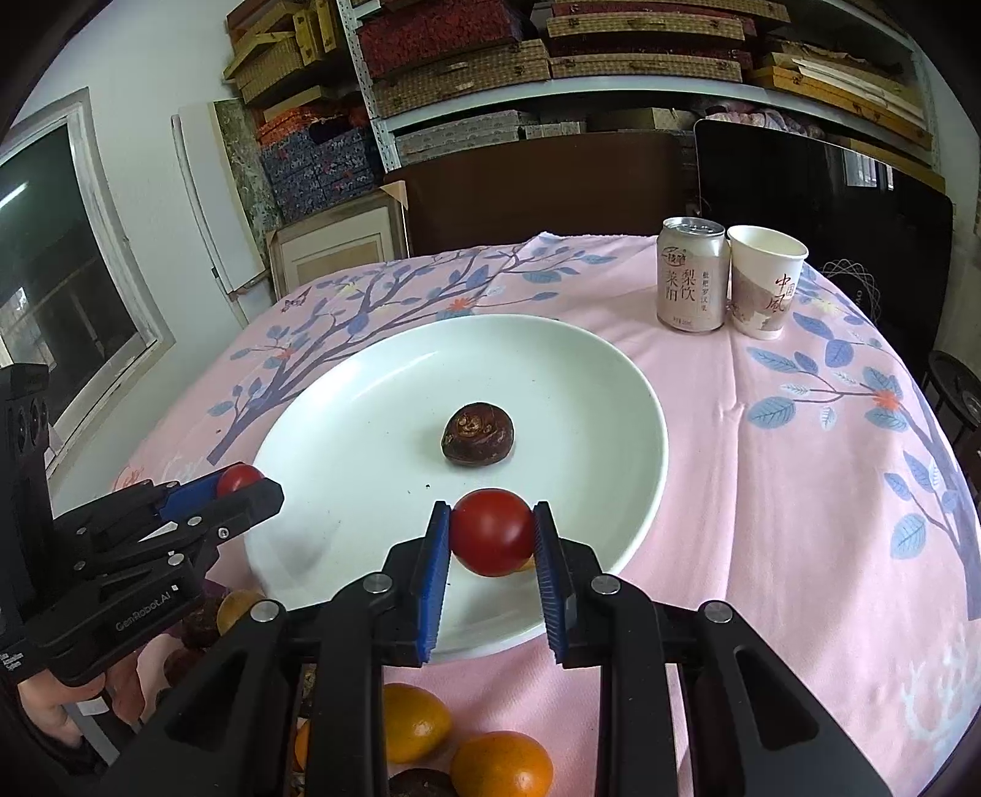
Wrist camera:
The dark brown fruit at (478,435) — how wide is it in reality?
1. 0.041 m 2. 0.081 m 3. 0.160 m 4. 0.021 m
1

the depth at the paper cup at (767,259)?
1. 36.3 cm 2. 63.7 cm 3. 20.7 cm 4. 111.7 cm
3

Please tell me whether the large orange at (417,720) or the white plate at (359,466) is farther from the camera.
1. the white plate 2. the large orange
1

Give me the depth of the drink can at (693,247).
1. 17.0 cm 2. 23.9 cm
2

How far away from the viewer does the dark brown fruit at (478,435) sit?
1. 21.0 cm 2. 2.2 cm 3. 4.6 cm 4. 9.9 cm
1

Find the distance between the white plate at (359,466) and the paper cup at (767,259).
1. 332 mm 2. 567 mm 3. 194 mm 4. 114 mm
1

